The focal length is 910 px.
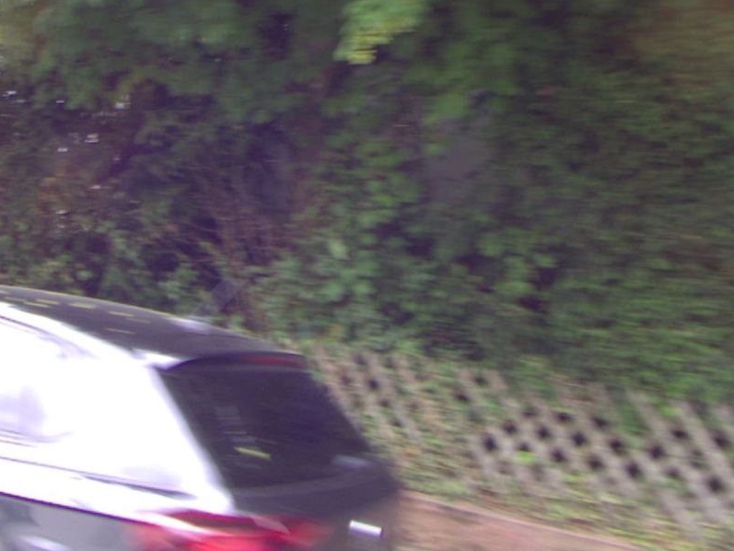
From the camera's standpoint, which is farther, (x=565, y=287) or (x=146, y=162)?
(x=146, y=162)

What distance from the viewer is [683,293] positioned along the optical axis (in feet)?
17.5

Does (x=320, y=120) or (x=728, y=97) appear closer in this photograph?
(x=728, y=97)

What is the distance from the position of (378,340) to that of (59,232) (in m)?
2.84

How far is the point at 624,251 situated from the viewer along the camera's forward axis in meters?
5.38

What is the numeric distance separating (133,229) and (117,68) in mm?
1290

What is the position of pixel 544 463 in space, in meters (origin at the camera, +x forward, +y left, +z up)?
(5.54, -0.99, -1.04)

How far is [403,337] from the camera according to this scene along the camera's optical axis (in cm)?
594

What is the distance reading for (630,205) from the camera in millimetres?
5407

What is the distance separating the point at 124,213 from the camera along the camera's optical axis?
22.1ft

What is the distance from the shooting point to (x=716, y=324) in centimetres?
525

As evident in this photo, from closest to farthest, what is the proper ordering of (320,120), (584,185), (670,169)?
(584,185) → (670,169) → (320,120)

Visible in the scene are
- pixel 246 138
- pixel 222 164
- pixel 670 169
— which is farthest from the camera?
pixel 222 164

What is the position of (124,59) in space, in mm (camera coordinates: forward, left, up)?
(6188, 1684, 1462)

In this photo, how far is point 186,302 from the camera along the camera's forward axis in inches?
257

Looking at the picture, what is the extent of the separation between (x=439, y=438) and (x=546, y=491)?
26.3 inches

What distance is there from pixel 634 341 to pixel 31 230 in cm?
467

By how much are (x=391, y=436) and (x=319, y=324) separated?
0.90 metres

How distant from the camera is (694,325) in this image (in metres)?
5.29

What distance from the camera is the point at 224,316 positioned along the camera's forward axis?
647cm

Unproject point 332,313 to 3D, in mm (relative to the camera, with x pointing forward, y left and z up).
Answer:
(6612, 261, -263)

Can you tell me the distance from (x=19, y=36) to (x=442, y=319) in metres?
3.08

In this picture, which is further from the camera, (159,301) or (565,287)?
(159,301)
